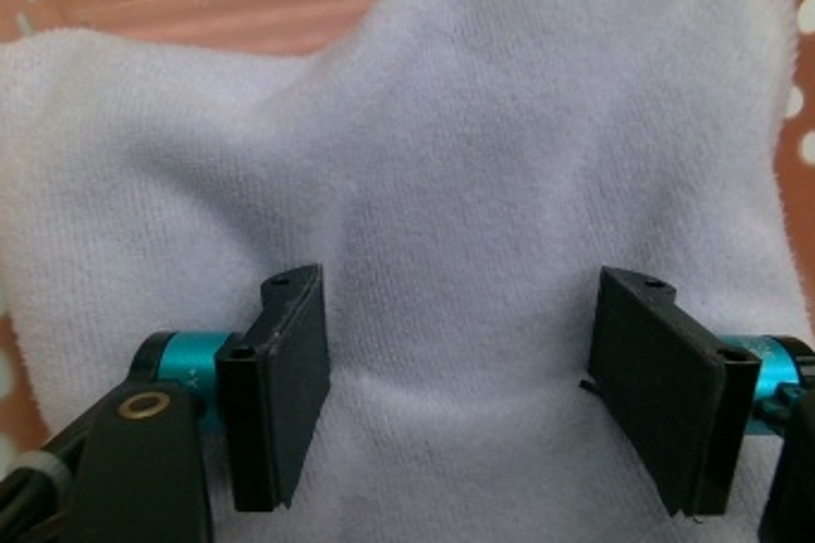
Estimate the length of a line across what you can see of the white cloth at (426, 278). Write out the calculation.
Real size ≈ 15.1 cm
Opposite edges: (3, 278), (797, 278)
Apparent size = 797 − 3 = 794 px
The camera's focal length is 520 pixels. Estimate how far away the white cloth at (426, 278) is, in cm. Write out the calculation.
Distance = focal length × real size ÷ apparent size = 520 × 15.1 ÷ 794 = 9.9 cm
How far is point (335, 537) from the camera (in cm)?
9.9
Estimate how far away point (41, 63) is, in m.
0.10
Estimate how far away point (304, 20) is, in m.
0.17
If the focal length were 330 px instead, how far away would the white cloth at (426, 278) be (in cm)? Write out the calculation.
Distance = focal length × real size ÷ apparent size = 330 × 15.1 ÷ 794 = 6.3 cm
